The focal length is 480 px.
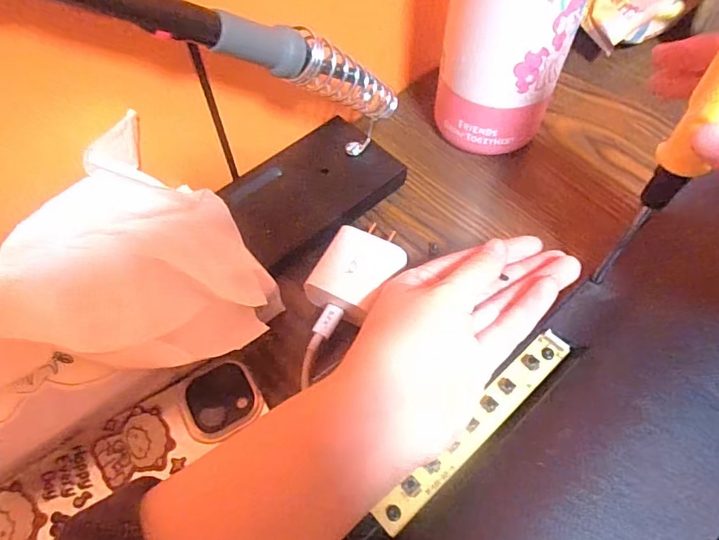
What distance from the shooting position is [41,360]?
0.201m

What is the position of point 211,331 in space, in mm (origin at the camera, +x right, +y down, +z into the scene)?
(-67, 28, 218)

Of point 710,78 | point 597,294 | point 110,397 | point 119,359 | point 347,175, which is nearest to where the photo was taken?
point 710,78

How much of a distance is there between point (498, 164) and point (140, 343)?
24.9cm

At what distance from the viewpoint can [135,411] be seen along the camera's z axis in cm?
22.9

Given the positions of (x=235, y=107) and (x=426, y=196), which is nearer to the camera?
(x=235, y=107)

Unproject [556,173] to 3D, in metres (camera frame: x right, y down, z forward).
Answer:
(0.133, -0.065, 0.326)

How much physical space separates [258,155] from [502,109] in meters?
0.155

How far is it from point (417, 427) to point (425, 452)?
1.2 centimetres

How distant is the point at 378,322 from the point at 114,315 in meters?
0.112

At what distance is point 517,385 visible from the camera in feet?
0.761

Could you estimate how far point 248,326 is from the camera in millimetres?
227

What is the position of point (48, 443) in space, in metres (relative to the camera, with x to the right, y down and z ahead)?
(-0.135, 0.075, 0.210)

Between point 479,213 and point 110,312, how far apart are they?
216 millimetres

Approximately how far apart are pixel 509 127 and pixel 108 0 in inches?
8.96

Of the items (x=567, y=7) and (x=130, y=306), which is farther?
(x=567, y=7)

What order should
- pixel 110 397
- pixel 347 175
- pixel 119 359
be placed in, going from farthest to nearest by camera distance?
1. pixel 347 175
2. pixel 110 397
3. pixel 119 359

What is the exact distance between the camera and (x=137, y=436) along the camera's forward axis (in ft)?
0.736

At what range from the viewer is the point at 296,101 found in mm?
298

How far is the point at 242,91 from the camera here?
26.6cm

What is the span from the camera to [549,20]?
0.245 metres

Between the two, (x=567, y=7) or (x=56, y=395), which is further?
(x=567, y=7)

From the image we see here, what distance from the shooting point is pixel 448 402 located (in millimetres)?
201
